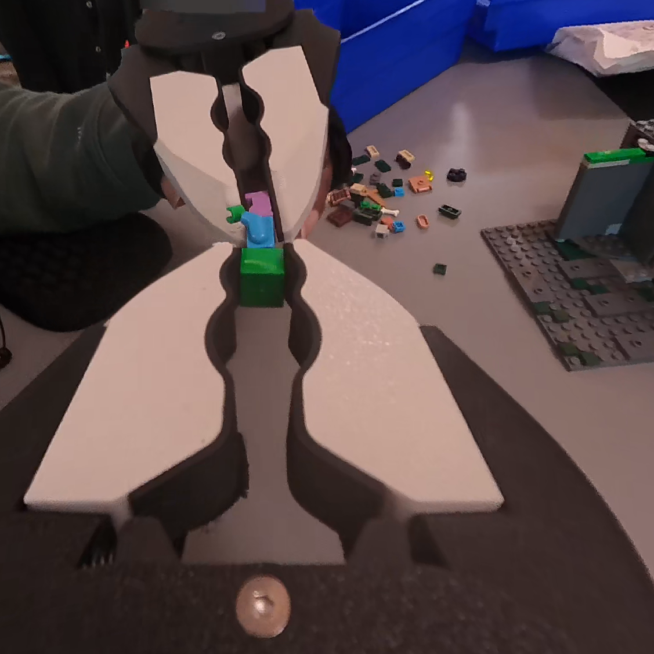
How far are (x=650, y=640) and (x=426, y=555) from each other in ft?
0.076

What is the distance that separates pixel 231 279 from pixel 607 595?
91 mm

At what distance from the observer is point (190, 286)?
10.3 centimetres

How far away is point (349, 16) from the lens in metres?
0.622

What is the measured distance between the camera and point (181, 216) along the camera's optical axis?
15.69 inches

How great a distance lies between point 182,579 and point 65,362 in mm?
47

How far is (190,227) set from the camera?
0.389 m

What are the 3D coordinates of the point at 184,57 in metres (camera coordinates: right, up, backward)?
(-0.060, 0.115, -0.181)

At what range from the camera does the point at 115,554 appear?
0.062 metres

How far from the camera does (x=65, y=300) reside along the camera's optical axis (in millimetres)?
313

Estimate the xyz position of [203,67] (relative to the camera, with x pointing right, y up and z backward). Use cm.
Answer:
(-5.4, 11.3, -18.6)

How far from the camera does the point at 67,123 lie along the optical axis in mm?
318

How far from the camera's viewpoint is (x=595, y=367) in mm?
294

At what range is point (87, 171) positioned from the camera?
0.322 meters

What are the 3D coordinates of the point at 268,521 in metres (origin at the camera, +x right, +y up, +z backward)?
(-0.031, -0.095, -0.242)
